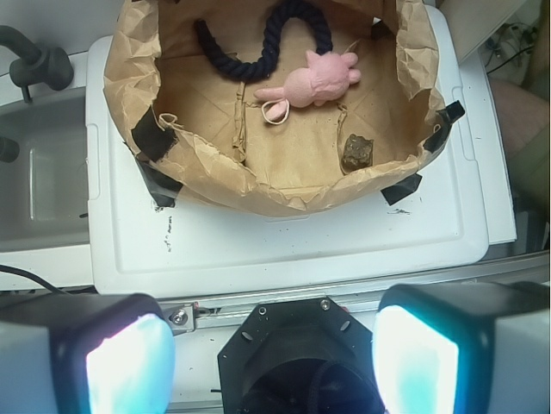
Distance, the plush at pixel <314, 80> to the rock at pixel <356, 153>? In inches, please. 3.1 inches
Distance from pixel <110, 20> to pixel <98, 38>? In inches, please. 1.4 inches
If I'm looking through this camera, how far away is the rock at pixel <356, 153>? In inches, please. 10.8 inches
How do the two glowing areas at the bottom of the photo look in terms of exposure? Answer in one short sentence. They are overexposed, with bright white and bluish glare.
Distance between pixel <379, 67> and pixel <533, 253> please
In inches, please. 10.8 inches
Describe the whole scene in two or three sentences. An open brown paper bag, held with black tape, sits on a white plastic lid and contains a pink plush toy, a dark braided rope and a small dark rock-like lump. A grey sink with a dark faucet is on the left. Black gripper parts and two brightly glowing shapes are along the bottom edge.
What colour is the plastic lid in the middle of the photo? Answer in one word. White
